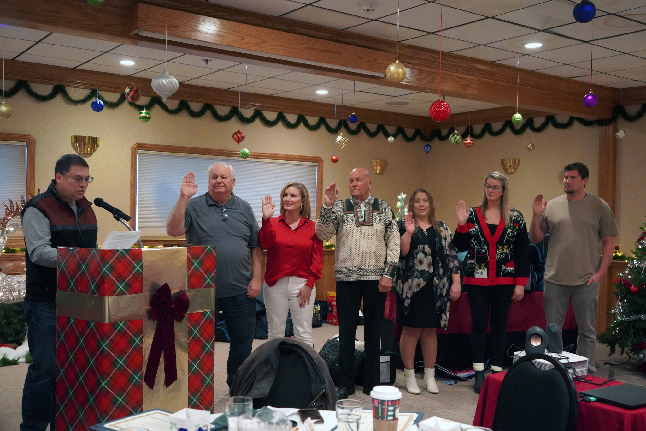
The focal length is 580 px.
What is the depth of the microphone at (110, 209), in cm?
247.3
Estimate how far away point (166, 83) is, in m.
3.883
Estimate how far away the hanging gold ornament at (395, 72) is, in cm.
389.8
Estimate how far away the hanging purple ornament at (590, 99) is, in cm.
479.3
